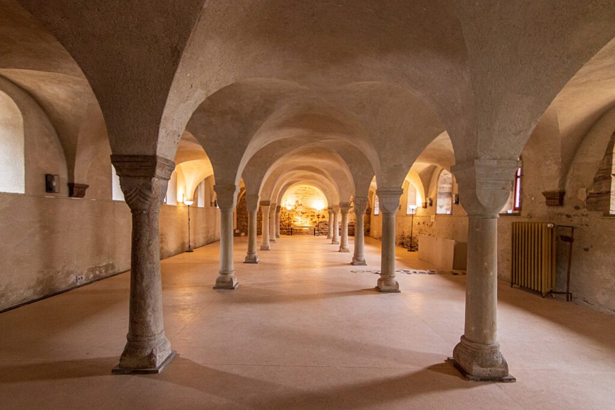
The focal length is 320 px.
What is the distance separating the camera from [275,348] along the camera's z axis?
3.79 m

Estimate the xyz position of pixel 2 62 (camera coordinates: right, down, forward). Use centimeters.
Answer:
(-402, -187, 417)

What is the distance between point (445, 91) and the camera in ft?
11.4

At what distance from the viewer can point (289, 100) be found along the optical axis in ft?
18.1

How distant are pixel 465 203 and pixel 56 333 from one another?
5373mm

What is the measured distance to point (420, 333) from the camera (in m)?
4.32

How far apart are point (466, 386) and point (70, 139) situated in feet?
25.5

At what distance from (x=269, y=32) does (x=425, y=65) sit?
67.4 inches

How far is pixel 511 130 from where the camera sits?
3.16 meters

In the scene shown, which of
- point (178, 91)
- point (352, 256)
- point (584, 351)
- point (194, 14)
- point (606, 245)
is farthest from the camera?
point (352, 256)

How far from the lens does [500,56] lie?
284 centimetres

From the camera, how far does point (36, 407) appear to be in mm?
2621

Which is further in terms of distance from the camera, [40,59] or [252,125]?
[252,125]

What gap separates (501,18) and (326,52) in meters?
1.84

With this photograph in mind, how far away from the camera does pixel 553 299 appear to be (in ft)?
20.5

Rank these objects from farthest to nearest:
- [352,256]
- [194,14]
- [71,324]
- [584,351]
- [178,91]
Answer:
[352,256], [71,324], [584,351], [178,91], [194,14]

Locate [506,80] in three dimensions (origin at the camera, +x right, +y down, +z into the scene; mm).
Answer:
(1860, -1164, 2957)

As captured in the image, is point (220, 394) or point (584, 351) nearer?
point (220, 394)

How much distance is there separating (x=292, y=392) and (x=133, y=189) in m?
2.50

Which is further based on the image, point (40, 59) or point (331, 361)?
point (40, 59)

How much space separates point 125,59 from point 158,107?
492 mm

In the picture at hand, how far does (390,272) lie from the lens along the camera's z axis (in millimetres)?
6691

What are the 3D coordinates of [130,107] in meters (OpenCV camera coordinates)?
(-1.73, -0.95, 3.09)
